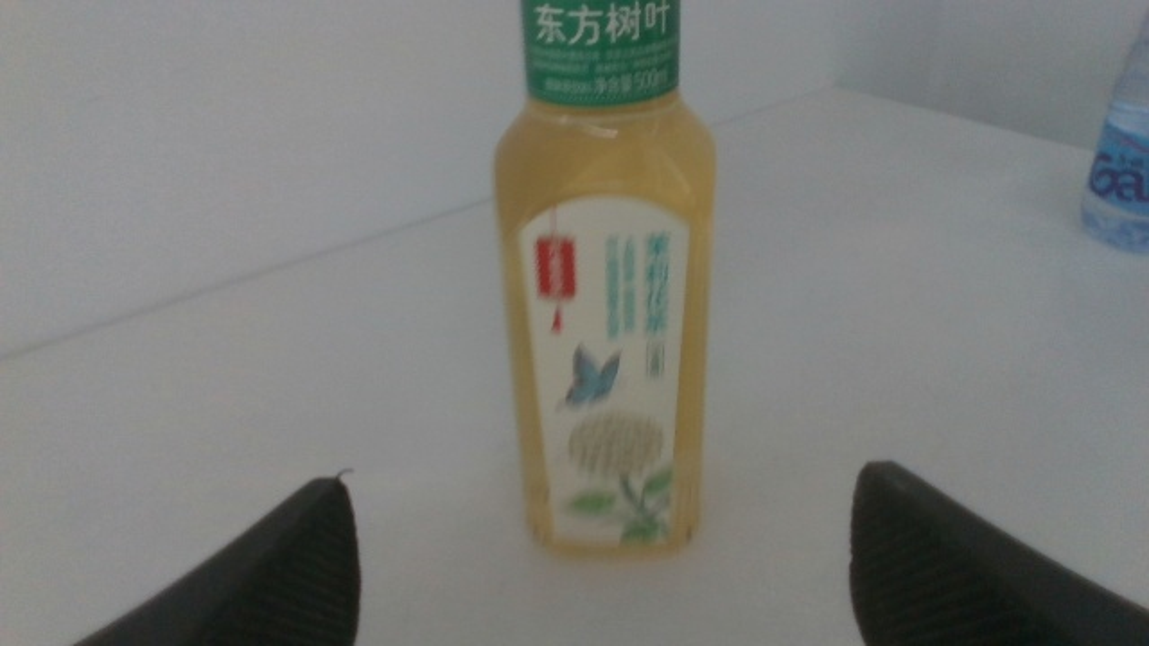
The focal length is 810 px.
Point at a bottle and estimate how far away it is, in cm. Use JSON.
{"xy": [604, 158], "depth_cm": 20.1}
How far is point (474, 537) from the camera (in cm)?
29.1
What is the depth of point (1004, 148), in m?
0.567
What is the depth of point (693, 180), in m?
0.272
